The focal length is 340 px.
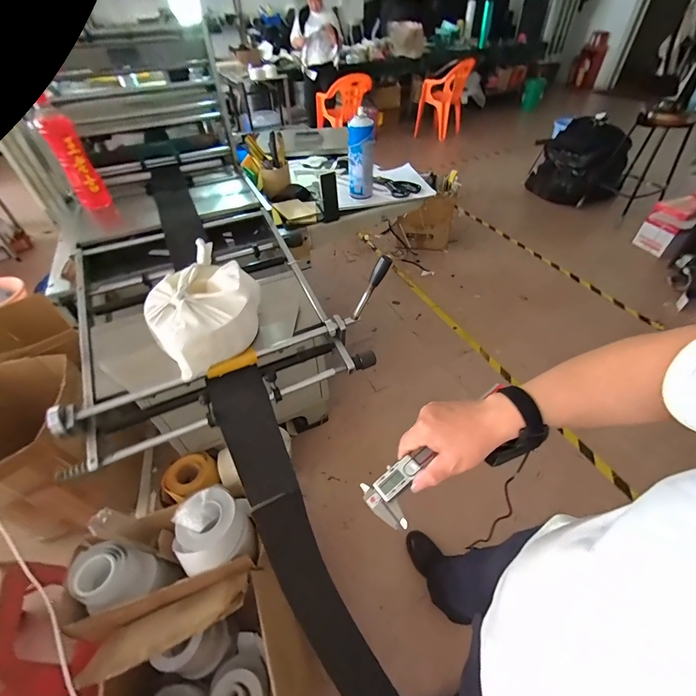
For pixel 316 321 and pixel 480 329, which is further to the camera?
pixel 480 329

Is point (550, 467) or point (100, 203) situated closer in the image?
point (100, 203)

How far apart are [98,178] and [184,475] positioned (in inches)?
35.11

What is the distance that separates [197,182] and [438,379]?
1.281 metres

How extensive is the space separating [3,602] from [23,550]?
48.1cm

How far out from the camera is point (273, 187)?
95.9 centimetres

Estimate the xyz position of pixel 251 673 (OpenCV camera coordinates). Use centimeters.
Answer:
(-24.0, 81.3, 84.9)

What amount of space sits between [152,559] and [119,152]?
4.131 feet

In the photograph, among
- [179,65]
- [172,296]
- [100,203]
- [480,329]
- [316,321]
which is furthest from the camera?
[480,329]

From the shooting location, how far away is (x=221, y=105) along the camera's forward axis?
2.878 feet

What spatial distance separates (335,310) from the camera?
201.2 centimetres

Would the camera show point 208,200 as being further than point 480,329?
No

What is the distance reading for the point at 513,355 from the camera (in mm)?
2090

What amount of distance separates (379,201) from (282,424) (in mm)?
982

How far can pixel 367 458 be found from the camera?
1423mm

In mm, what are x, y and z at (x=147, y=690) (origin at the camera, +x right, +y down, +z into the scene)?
(-461, 788, 782)

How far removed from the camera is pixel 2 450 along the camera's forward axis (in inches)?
45.87

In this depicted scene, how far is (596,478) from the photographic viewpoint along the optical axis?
128.1 centimetres

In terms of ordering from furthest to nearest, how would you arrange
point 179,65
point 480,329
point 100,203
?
point 480,329 > point 179,65 > point 100,203

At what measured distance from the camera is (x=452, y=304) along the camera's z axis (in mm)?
2187

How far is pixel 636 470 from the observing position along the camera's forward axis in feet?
4.055

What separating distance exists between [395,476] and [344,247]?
7.443 ft

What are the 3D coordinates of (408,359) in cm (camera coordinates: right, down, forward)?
(31.8, 5.8, 177.0)
